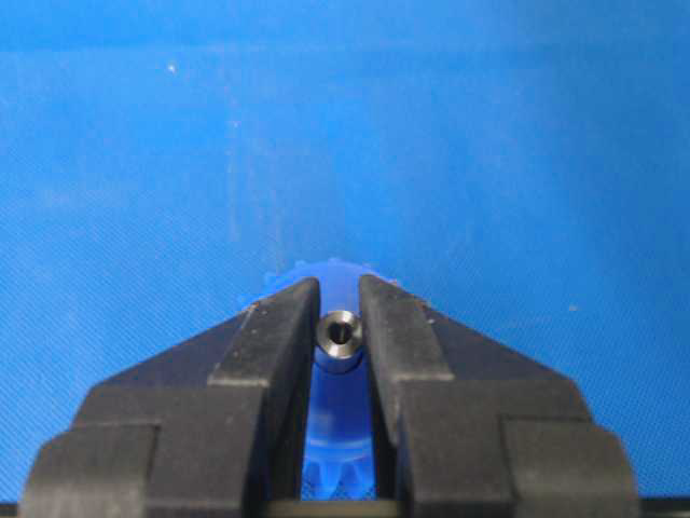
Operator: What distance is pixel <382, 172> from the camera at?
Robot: 24.6cm
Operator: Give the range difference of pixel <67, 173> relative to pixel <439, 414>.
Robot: 15.1cm
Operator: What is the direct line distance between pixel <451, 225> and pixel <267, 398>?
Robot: 15.7cm
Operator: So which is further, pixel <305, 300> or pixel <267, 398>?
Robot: pixel <305, 300>
